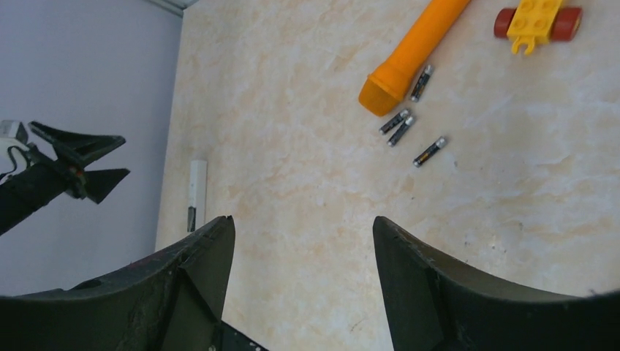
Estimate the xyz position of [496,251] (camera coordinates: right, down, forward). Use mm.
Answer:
(179, 70, 300)

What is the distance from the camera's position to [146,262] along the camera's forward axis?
0.090 meters

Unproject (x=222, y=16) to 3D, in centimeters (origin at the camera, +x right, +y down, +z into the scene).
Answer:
(-19.4, -35.8, 69.7)

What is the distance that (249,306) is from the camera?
0.539 meters

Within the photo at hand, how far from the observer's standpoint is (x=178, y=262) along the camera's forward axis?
0.290 ft

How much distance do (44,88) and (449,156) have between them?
2.716ft

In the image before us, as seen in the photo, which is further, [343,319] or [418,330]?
[343,319]

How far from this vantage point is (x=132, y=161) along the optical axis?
2.699 ft

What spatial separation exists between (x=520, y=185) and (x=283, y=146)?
0.335 m

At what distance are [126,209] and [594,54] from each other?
3.040 feet

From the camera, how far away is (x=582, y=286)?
25.7 cm

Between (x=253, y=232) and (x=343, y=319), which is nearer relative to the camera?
(x=343, y=319)

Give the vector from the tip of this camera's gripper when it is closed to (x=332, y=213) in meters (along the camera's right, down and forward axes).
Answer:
(0.034, 0.030, 0.290)

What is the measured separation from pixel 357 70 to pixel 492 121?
18.9 cm

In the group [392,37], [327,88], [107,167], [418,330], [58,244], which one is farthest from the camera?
[107,167]

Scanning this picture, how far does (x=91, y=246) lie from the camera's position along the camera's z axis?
0.763 m

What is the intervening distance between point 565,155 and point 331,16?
0.357m

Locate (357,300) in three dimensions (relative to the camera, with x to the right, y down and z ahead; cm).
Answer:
(5.9, 15.5, 39.8)

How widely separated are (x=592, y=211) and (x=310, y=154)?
32.6cm

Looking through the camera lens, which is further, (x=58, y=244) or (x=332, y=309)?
(x=58, y=244)

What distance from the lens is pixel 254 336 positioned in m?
0.521

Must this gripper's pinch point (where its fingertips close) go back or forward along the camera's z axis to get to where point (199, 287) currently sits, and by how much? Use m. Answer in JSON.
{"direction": "back", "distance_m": 0.050}

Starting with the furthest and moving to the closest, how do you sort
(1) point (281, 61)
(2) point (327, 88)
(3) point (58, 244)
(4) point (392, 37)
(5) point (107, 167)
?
(5) point (107, 167)
(3) point (58, 244)
(1) point (281, 61)
(2) point (327, 88)
(4) point (392, 37)

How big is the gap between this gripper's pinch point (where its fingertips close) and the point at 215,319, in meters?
0.055

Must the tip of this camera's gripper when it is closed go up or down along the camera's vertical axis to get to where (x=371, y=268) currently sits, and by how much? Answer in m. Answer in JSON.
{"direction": "down", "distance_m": 0.091}

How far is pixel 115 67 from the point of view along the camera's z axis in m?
0.783

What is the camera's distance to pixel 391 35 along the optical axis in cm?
40.3
